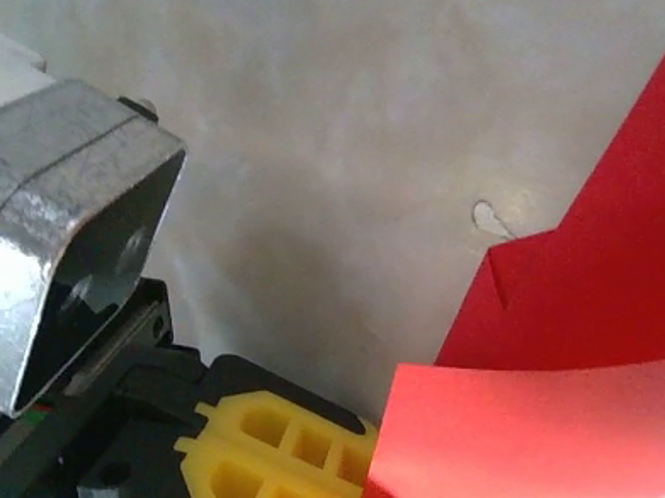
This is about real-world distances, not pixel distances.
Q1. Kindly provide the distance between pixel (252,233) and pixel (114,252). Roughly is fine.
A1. 0.08 metres

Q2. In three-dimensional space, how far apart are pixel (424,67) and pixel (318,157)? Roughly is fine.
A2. 0.04 metres

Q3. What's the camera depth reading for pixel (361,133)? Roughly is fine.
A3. 0.16 metres

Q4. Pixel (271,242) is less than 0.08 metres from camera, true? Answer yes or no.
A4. No

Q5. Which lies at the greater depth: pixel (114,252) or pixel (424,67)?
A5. Pixel (424,67)

